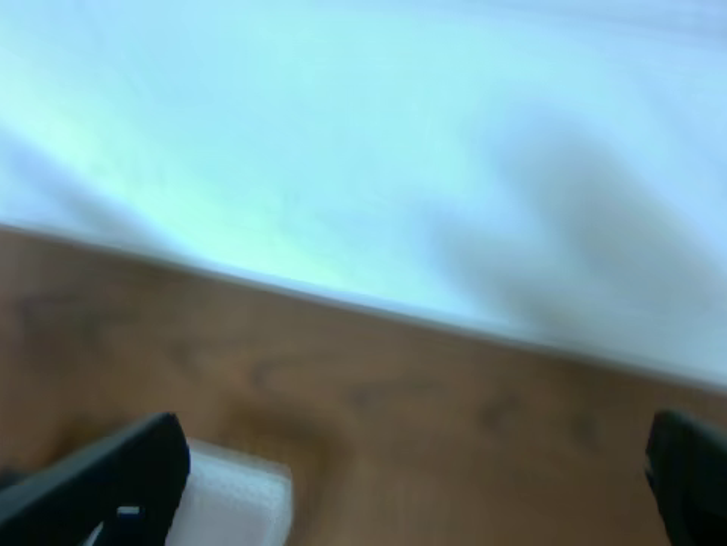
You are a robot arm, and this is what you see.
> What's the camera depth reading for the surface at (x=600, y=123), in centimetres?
From the viewpoint of this photo, the surface at (x=600, y=123) is 30.4 cm away.
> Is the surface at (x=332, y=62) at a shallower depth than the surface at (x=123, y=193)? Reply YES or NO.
YES
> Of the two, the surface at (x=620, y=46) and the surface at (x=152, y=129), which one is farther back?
Between the surface at (x=620, y=46) and the surface at (x=152, y=129), the object deeper in the scene is the surface at (x=152, y=129).
